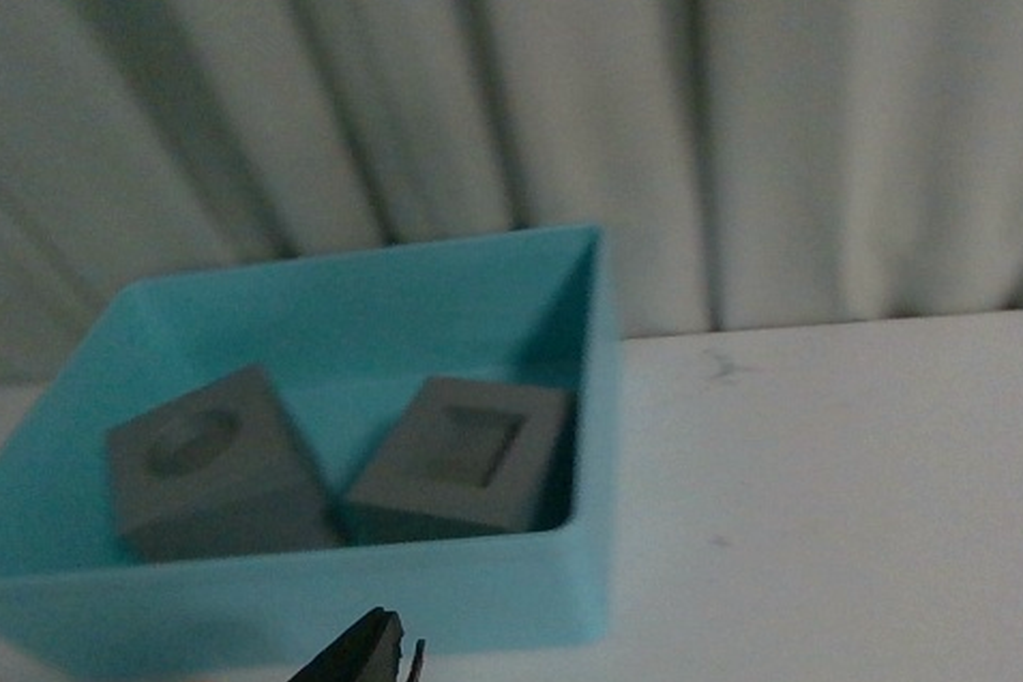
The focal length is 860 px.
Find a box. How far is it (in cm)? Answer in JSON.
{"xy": [552, 305], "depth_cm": 54.8}
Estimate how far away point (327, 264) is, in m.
0.53
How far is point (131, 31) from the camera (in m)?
0.46
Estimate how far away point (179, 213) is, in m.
0.53
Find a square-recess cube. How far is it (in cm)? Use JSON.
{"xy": [472, 455], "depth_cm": 41.6}
